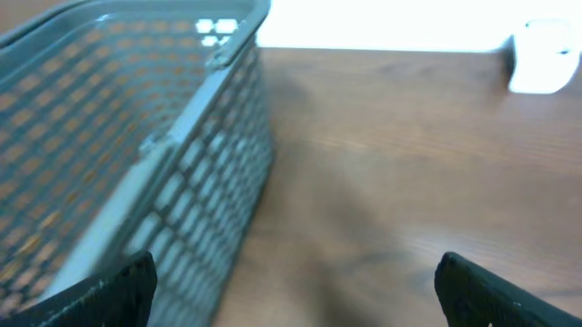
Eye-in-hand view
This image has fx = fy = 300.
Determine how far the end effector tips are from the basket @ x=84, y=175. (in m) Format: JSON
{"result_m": 0.442}
